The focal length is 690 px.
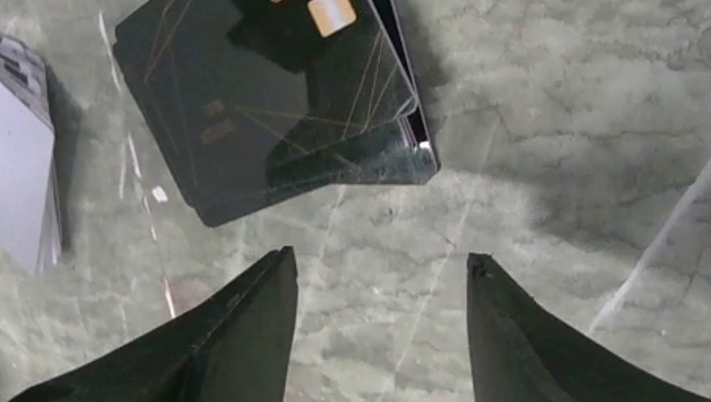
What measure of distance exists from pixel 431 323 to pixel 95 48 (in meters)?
0.14

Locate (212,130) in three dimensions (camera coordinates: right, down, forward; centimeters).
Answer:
(-3.9, -2.0, 19.2)

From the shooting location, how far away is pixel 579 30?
0.13 metres

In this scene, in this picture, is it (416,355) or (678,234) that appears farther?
(416,355)

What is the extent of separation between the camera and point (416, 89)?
16.0 centimetres

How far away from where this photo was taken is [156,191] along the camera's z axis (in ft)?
0.78

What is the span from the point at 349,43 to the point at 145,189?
0.387 ft

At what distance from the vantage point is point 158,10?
0.18m

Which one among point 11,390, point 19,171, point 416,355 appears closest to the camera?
point 416,355

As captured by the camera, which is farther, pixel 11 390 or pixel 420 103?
pixel 11 390

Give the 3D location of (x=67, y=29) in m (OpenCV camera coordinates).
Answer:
(-0.094, -0.056, 0.228)

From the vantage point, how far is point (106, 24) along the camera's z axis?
0.21m

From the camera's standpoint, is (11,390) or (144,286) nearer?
(144,286)

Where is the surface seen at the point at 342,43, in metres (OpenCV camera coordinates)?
(-0.003, -0.036, 0.154)

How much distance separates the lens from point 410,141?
0.16 metres

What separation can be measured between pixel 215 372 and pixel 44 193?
7.71 inches

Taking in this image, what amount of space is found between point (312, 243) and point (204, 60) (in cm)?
6.1

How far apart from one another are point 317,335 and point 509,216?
8.7 centimetres

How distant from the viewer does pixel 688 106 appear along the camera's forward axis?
126 mm

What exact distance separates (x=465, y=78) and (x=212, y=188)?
0.09 meters

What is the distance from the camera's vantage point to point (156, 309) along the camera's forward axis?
273 millimetres

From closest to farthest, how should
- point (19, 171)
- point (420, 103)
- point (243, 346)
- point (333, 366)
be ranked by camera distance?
1. point (243, 346)
2. point (420, 103)
3. point (333, 366)
4. point (19, 171)

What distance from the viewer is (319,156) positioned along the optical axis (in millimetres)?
175
